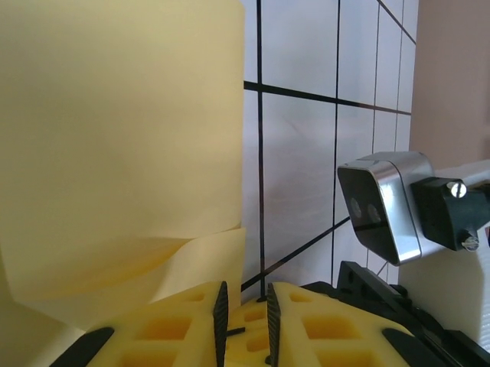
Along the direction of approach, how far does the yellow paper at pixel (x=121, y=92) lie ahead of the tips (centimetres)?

2.9

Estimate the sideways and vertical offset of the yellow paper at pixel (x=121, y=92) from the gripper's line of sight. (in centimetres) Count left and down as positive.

4.0, -5.6

